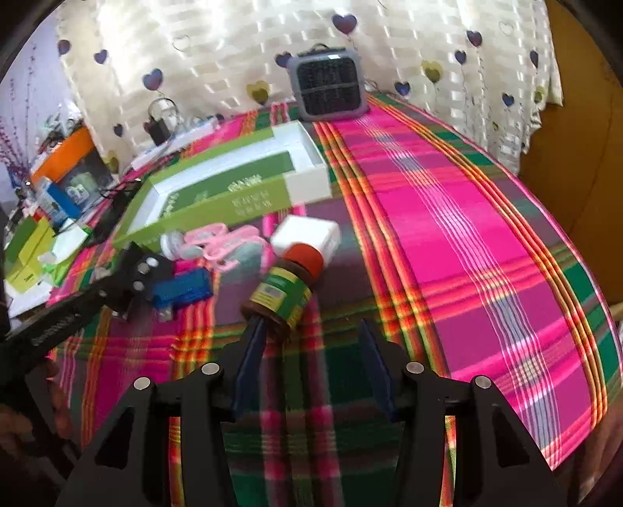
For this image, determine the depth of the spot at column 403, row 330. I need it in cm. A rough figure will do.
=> 13 cm
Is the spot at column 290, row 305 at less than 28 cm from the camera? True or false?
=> true
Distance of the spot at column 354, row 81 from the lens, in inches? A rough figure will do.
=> 12 in
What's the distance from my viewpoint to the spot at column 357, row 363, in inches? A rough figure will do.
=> 5 in
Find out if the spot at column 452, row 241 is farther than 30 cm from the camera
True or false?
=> false
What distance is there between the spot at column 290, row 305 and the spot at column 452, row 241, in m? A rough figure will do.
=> 0.13 m
